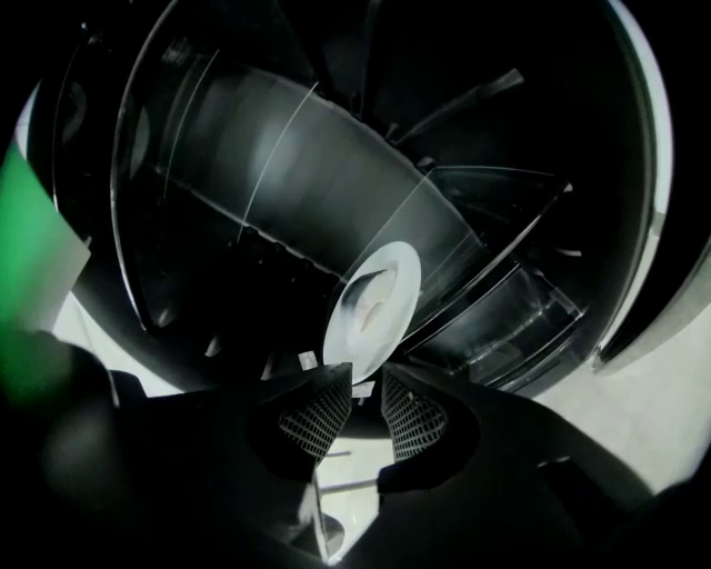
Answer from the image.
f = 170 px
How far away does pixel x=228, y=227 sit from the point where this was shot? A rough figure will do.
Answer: 26 cm
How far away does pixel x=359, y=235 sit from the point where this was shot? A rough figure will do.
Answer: 32 cm
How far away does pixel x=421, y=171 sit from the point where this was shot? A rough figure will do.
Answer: 25 cm
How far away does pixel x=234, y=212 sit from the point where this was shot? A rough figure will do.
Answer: 28 cm
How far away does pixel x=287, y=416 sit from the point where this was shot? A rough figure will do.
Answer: 5 cm
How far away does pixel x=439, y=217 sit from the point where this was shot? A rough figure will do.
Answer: 30 cm
